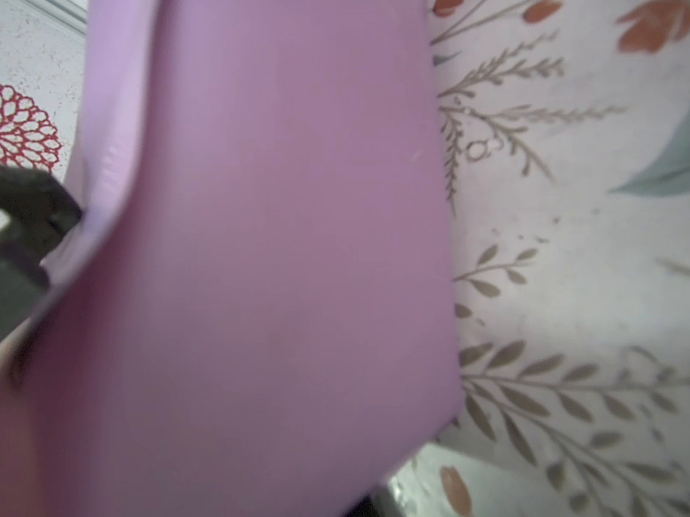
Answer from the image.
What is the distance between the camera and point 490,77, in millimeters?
Its depth is about 85 mm.
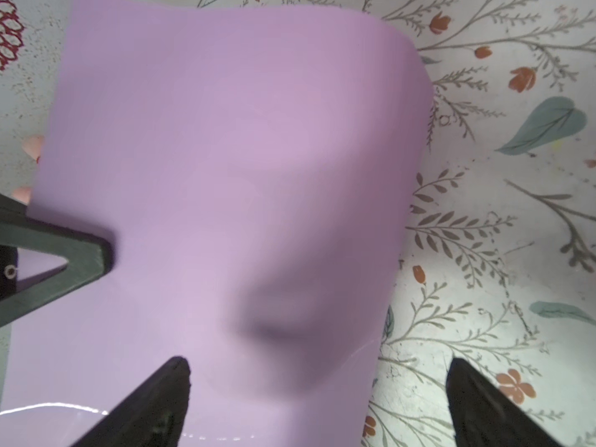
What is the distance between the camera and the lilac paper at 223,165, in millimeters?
Its depth is about 122 mm.
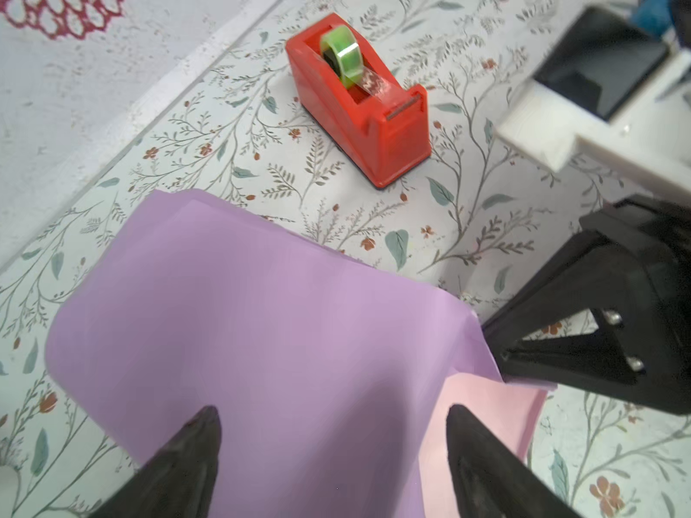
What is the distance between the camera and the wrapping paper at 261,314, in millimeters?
Its depth is about 150 mm.
